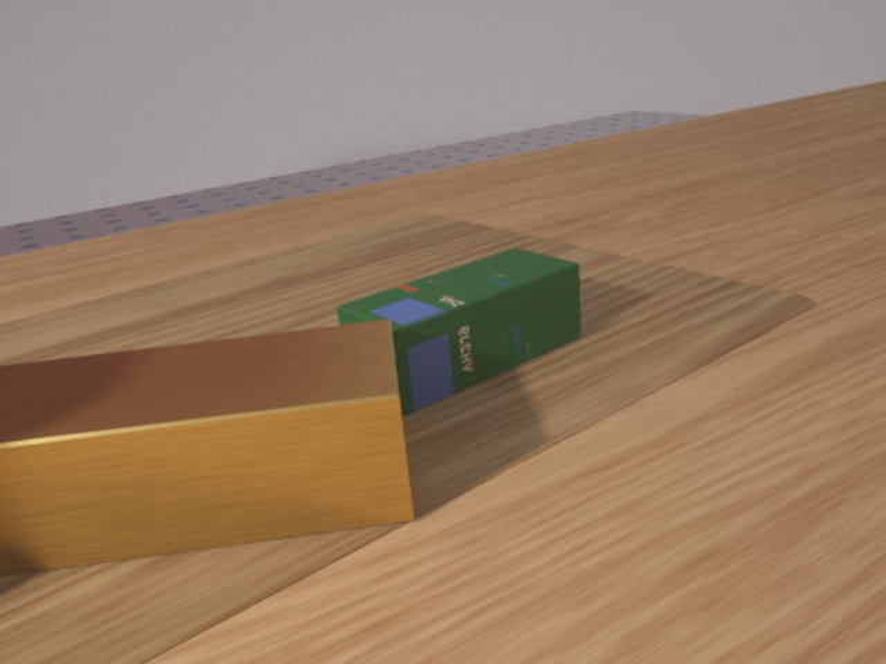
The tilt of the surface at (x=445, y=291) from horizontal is 0 degrees.
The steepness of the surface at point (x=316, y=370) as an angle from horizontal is 0 degrees.
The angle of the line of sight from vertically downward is 68 degrees.
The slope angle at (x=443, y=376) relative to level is 90 degrees.
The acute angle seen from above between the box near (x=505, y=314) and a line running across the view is 38 degrees.
